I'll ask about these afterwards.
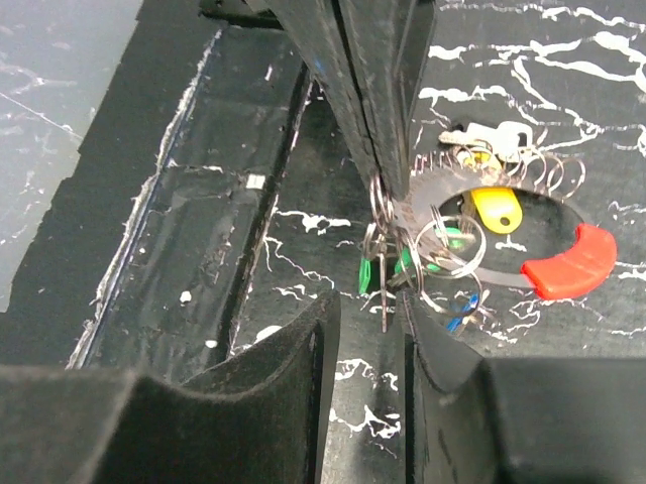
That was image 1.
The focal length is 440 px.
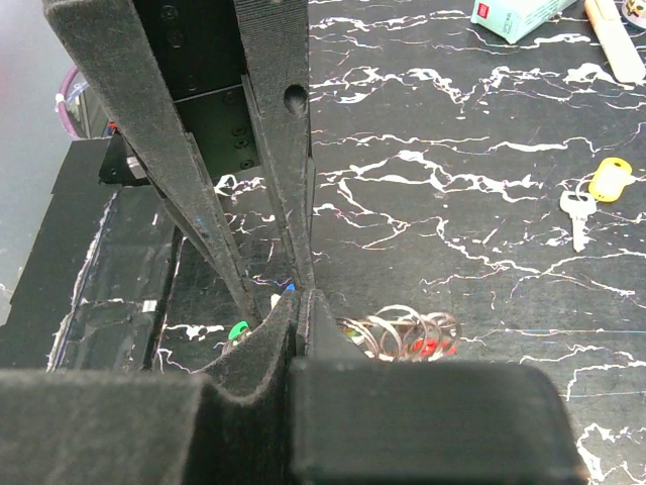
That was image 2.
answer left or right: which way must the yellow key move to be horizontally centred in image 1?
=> left
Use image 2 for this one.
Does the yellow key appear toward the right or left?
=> right
